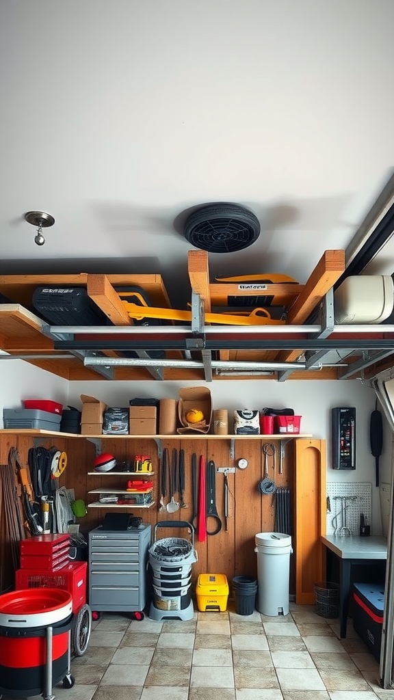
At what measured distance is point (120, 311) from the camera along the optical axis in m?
2.94

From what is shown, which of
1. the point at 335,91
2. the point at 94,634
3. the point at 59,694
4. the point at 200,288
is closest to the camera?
the point at 335,91

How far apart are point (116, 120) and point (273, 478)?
177 inches

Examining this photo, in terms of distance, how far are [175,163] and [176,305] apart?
2.17 meters

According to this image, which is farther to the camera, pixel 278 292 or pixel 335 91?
pixel 278 292

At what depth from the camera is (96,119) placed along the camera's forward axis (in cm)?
186

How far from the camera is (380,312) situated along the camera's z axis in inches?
110

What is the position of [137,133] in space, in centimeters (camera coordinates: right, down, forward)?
(-21, -76, 194)

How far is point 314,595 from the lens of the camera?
17.7 feet

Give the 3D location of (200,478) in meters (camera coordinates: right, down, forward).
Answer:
(0.03, 1.33, 5.69)

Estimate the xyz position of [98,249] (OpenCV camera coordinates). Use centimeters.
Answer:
(-53, -55, 300)

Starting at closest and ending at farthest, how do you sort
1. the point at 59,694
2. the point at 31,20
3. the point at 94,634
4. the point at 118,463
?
1. the point at 31,20
2. the point at 59,694
3. the point at 94,634
4. the point at 118,463

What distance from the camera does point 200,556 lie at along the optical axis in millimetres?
5637

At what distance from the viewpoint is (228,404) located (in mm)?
5867

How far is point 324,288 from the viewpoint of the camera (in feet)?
8.49

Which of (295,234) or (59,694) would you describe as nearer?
(295,234)

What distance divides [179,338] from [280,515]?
123 inches

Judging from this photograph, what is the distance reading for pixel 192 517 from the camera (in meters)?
5.70

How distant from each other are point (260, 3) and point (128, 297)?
1.93m

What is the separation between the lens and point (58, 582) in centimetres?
412

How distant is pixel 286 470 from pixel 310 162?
4.13 m

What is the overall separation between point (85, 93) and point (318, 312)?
1889mm

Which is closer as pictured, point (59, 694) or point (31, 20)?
point (31, 20)
